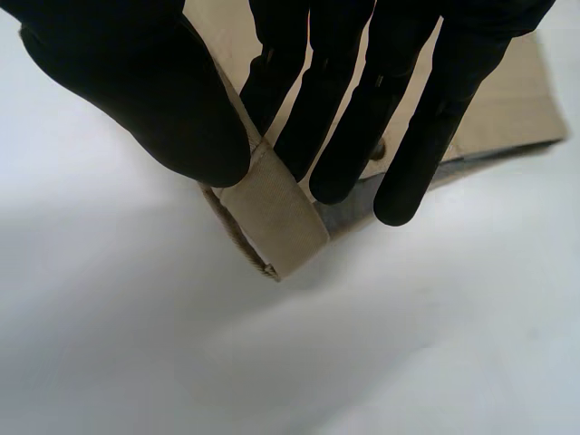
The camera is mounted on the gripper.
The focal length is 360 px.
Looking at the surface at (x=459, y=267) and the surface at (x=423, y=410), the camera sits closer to the surface at (x=423, y=410).
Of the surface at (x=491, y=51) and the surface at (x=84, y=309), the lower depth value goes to the surface at (x=491, y=51).
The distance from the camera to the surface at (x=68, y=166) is 19 centimetres.
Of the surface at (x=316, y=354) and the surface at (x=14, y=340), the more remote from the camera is the surface at (x=316, y=354).
